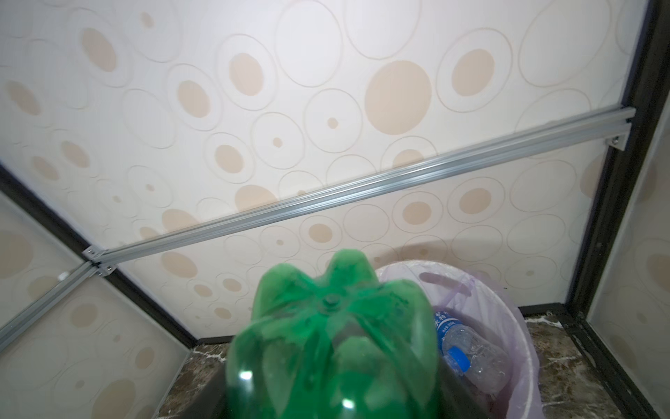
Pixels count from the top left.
The z-distance from the camera to the spot at (430, 233) is 52.2 cm.
The z-distance from the camera to the spot at (555, 38) is 31.8 cm.
The z-distance from the camera to the spot at (425, 335) is 7.7 cm.
The z-distance from the camera to the spot at (62, 47) is 39.1 cm.
The z-distance from the camera to the spot at (605, 201) is 40.8 cm.
